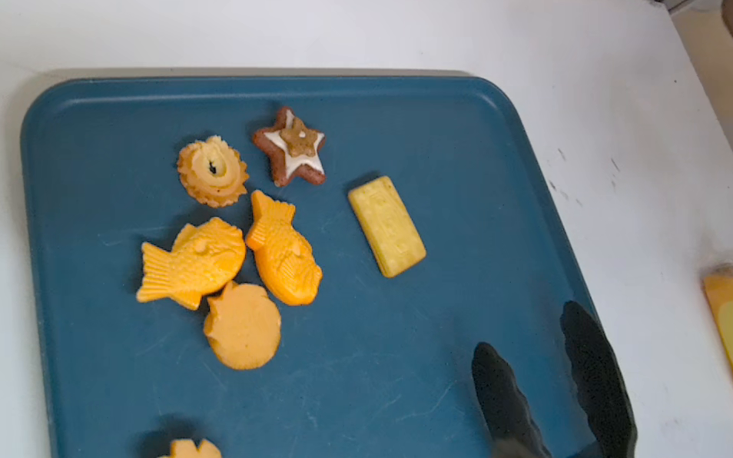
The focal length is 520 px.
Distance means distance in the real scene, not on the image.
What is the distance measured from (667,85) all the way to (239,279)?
55.7 cm

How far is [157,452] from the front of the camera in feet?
0.767

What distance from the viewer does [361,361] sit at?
0.313 meters

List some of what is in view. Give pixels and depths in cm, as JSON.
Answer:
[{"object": "blue tray", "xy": [373, 395], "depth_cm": 31.1}]

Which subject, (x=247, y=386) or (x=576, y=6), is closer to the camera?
(x=247, y=386)

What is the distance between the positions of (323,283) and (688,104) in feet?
1.731

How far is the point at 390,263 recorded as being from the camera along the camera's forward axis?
1.095 ft

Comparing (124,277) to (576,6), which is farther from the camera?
(576,6)

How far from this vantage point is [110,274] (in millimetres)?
238

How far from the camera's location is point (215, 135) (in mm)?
292

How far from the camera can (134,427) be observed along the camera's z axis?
0.230 metres

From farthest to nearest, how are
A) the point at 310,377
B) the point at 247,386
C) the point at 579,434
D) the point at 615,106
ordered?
the point at 615,106 > the point at 579,434 > the point at 310,377 > the point at 247,386

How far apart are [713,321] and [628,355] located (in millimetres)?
129

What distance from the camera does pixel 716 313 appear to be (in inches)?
21.28

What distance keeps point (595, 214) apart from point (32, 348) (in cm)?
44.5

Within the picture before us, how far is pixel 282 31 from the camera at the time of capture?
350 millimetres

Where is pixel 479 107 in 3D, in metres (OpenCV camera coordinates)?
(0.085, -0.093, 0.445)

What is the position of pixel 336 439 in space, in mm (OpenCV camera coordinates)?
(-20, 104, 291)
